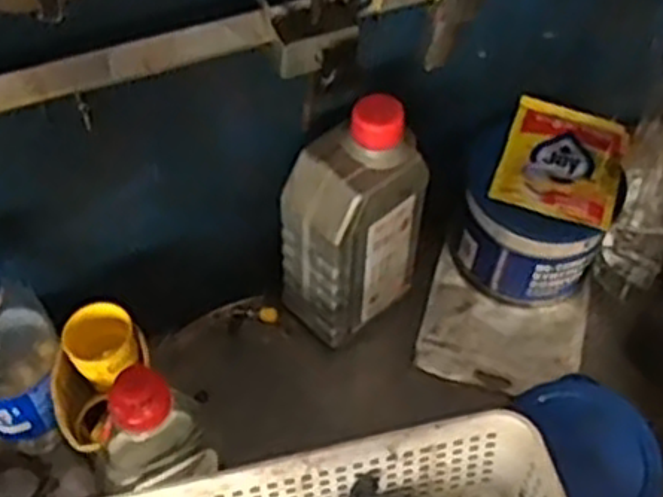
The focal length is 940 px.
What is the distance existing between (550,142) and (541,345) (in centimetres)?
14.2

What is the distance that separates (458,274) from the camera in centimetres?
68.4

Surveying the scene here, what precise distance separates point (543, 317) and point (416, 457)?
0.183 m

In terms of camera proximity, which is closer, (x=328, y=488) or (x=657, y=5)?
(x=328, y=488)

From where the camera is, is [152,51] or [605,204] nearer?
[152,51]

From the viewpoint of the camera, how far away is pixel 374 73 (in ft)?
1.887

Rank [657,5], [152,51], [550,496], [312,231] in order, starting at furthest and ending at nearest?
[657,5]
[312,231]
[550,496]
[152,51]

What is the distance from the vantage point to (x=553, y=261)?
61.8 centimetres

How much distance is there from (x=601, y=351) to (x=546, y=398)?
65 millimetres

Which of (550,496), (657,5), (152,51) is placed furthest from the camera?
(657,5)

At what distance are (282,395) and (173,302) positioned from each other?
101 millimetres

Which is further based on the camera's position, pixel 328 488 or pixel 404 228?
pixel 404 228

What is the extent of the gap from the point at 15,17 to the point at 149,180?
0.149m

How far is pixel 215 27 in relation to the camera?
18.51 inches

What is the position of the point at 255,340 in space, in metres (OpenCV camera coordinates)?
(-0.052, 0.063, 0.644)

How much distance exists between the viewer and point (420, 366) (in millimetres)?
640

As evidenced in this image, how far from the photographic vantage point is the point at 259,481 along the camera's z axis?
51.8 centimetres

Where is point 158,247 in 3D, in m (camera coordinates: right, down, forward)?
(-0.112, -0.001, 0.607)

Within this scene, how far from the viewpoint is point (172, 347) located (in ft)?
2.133

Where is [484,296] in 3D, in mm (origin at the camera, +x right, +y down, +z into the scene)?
(110, 35, 673)

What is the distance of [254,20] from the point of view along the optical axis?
0.471 m

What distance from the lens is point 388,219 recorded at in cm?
57.4

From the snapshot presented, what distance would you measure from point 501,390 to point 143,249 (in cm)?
25.5
